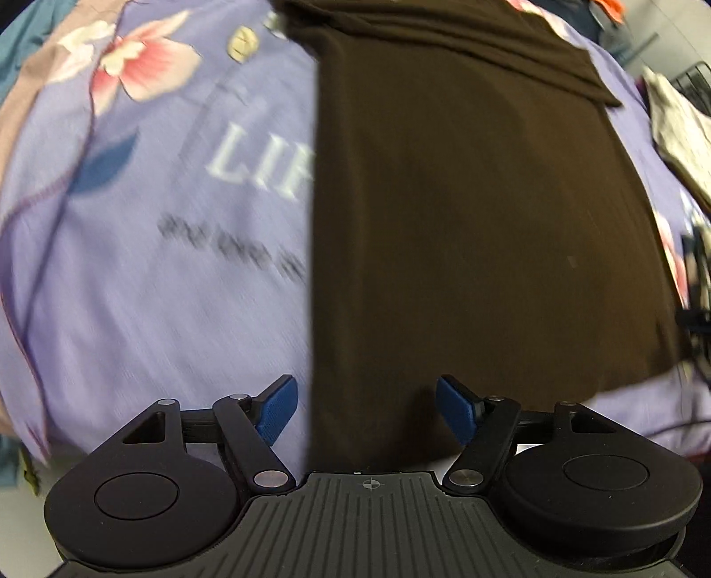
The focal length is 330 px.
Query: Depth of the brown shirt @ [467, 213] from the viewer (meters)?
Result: About 0.194 meters.
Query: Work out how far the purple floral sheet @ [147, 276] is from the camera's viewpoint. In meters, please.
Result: About 0.139 meters.
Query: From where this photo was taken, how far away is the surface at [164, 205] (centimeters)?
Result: About 14.7 centimeters.
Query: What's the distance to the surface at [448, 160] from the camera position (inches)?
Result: About 7.8 inches.
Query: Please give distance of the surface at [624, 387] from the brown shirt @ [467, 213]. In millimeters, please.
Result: About 196 millimeters.
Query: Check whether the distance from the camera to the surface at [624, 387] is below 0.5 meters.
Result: Yes.
